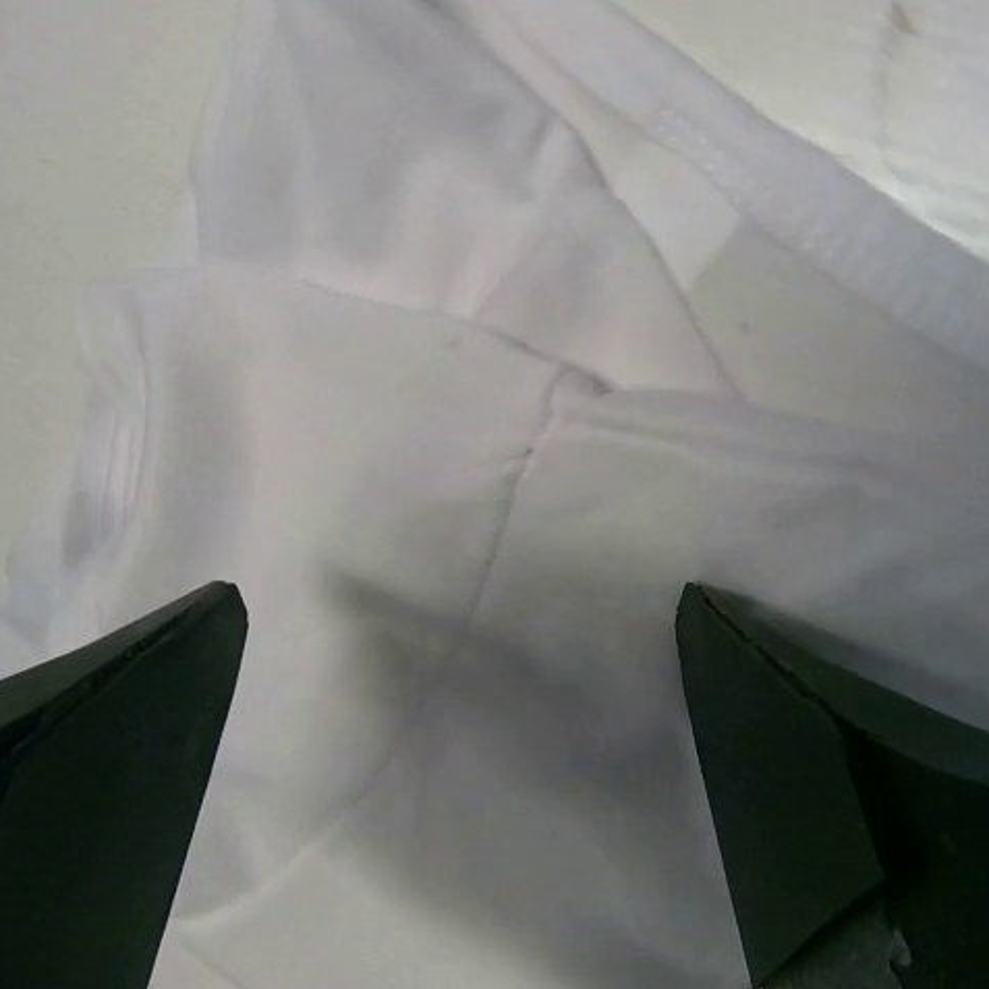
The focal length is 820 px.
The lateral offset of the wrinkled white cloth @ <453, 519> from the gripper fingertips is 0.3 centimeters to the left.
In the pointing direction, the distance still to close between the jaws and the wrinkled white cloth @ <453, 519> is 2.7 centimeters.
